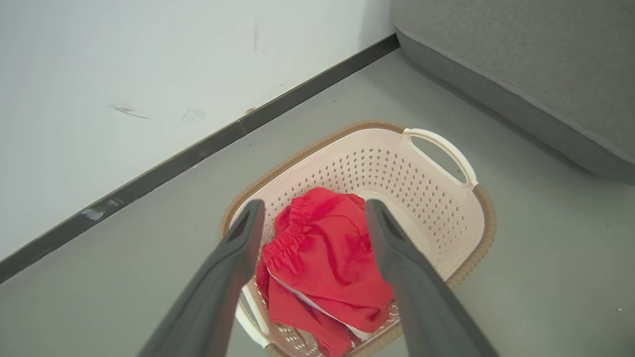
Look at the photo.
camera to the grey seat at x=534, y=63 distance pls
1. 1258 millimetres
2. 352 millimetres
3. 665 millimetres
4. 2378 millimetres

2

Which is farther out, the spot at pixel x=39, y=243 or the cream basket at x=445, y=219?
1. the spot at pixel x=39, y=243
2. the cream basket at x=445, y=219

1

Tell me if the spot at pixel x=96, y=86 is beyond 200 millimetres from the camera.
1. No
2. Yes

2

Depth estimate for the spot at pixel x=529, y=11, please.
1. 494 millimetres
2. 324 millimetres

2

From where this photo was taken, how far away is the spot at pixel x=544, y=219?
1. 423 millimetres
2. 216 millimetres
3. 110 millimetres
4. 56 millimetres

1

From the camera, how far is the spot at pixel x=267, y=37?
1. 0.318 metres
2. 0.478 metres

2

